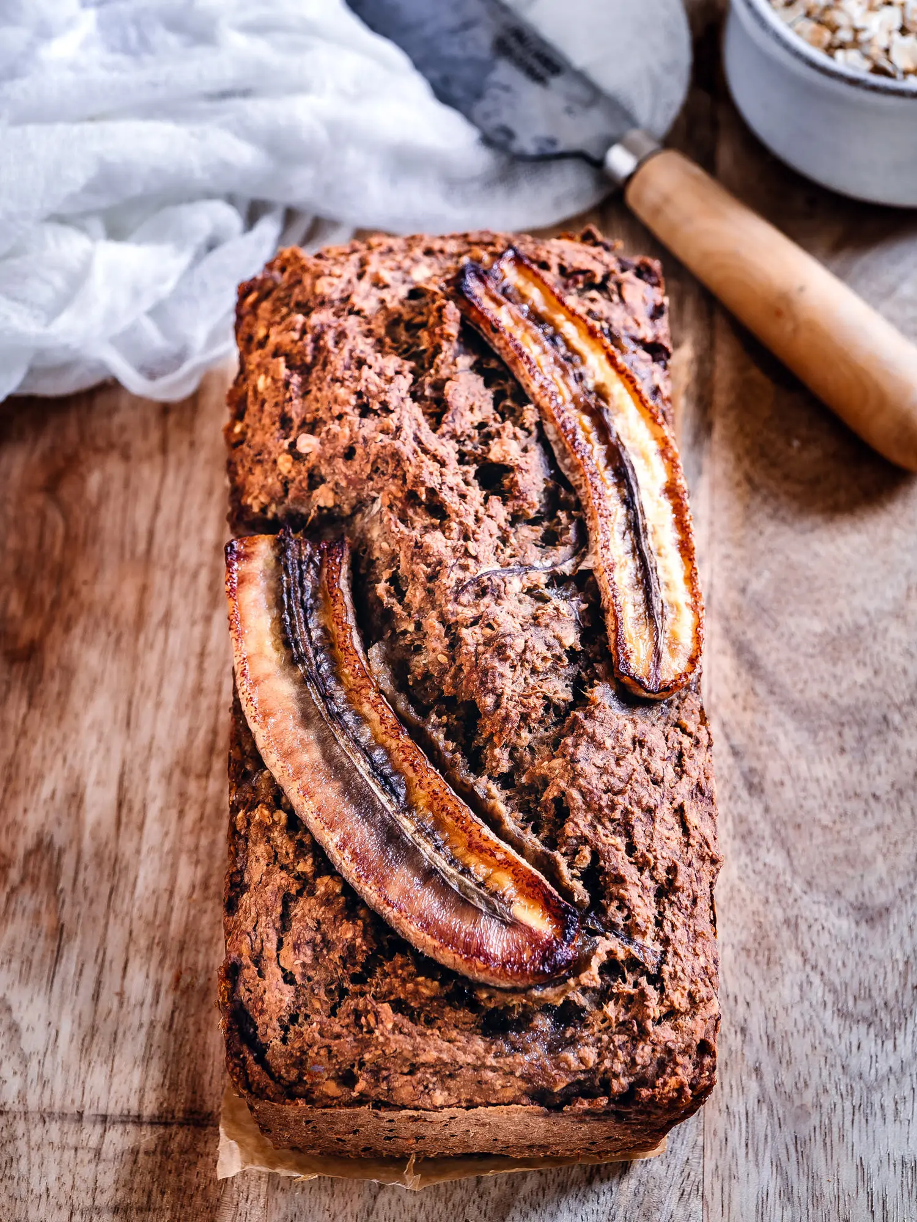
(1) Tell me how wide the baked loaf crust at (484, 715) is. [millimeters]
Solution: ~110 mm.
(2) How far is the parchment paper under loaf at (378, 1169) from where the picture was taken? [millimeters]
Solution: ~417 mm.
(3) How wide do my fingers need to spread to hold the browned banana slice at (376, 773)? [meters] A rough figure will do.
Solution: ~0.03 m.
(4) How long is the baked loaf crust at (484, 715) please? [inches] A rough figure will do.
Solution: ~9 in.
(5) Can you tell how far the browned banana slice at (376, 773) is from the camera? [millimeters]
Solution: ~369 mm.
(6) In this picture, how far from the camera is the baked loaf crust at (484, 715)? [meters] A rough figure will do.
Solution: ~0.38 m.
